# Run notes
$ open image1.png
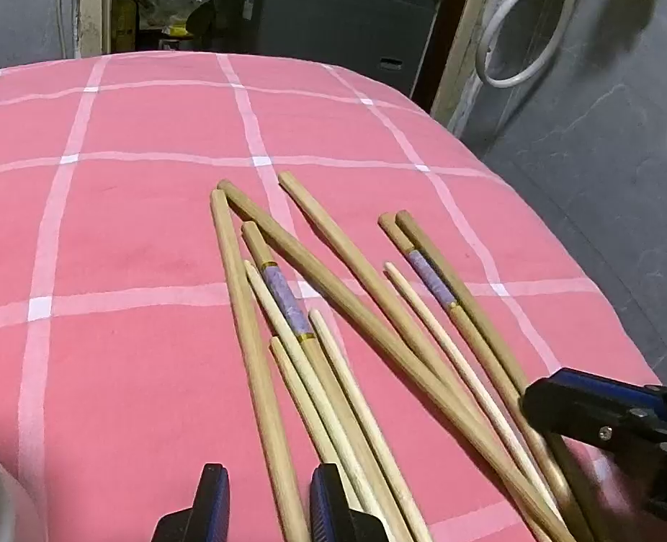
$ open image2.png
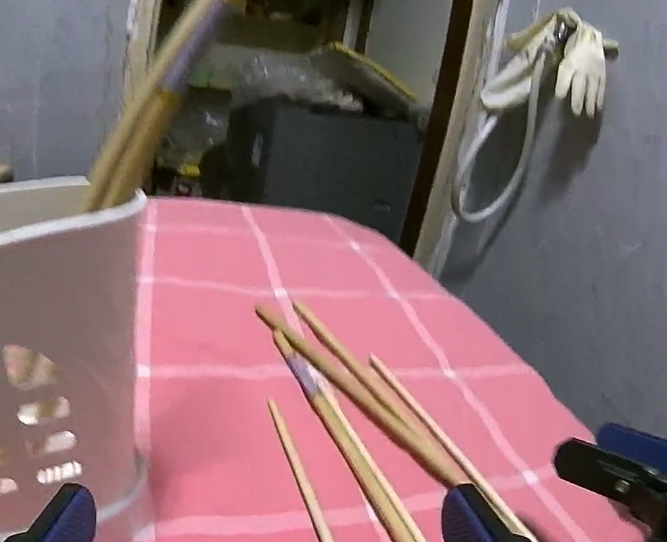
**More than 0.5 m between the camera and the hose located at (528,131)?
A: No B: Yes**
B

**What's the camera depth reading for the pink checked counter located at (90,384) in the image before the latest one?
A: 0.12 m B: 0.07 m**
A

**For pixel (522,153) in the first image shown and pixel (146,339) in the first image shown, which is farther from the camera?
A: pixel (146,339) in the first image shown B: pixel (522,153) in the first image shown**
B

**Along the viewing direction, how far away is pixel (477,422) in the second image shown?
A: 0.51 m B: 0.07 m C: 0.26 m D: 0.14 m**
C

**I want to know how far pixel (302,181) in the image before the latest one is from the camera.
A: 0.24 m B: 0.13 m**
A

